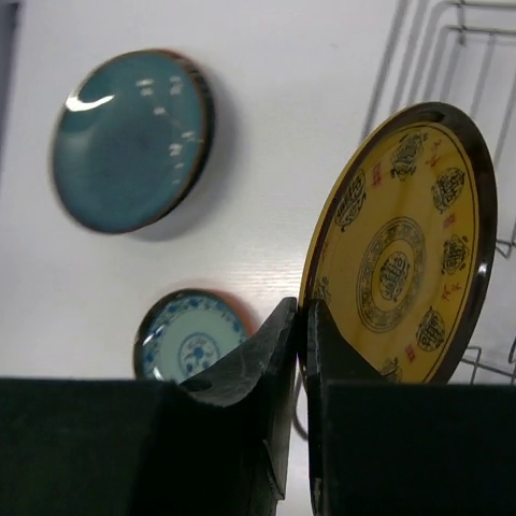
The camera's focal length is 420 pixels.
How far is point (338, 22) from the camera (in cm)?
46.3
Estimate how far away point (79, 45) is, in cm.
57.9
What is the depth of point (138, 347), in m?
0.478
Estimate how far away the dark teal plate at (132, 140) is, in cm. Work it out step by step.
Physical span ≈ 21.4 cm
Opposite edges: (102, 231), (162, 51)
Span in pixels = sqrt((162 - 102)^2 + (231 - 51)^2) = 190 px
Depth = focal length * physical span / span in pixels = 420 * 21.4 / 190 = 47.3 cm
